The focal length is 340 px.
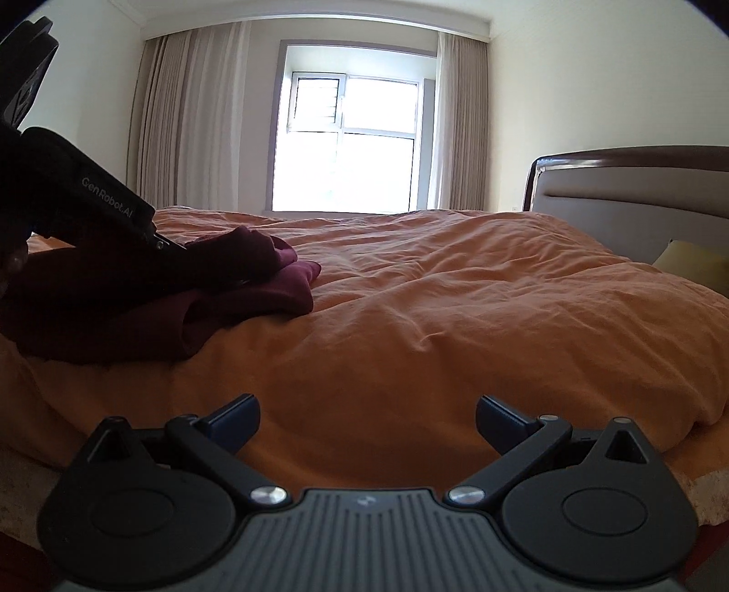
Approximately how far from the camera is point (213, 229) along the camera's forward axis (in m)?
0.740

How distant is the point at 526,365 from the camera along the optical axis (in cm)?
19.7

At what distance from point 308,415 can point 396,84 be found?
3802 millimetres

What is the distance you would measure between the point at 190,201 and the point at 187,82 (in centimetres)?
116.0

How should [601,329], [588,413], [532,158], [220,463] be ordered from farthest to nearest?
[532,158]
[601,329]
[588,413]
[220,463]

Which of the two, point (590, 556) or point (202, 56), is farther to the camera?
point (202, 56)

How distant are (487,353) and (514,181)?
245.0 centimetres

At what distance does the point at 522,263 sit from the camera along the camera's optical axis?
0.473 metres

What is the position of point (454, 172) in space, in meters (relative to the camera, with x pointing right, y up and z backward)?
(0.750, 1.262, -2.660)

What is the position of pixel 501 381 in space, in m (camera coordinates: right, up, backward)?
(0.080, -0.037, -0.189)

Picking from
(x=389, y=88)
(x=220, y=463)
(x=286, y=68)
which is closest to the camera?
(x=220, y=463)

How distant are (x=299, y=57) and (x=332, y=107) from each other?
2.199 ft

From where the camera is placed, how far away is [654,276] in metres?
0.353

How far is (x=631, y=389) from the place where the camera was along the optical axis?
0.623ft

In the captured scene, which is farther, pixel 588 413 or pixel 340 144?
pixel 340 144

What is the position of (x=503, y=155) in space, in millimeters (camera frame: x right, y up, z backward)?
(1077, 1293, -2313)

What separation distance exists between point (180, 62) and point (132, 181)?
3.930ft

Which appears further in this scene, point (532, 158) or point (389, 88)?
point (389, 88)

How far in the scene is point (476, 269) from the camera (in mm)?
414

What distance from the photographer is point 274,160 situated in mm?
2632

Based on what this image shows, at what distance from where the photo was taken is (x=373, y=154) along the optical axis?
314.8 cm

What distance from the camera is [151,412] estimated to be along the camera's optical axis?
0.519 ft

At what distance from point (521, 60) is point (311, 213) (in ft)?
7.187
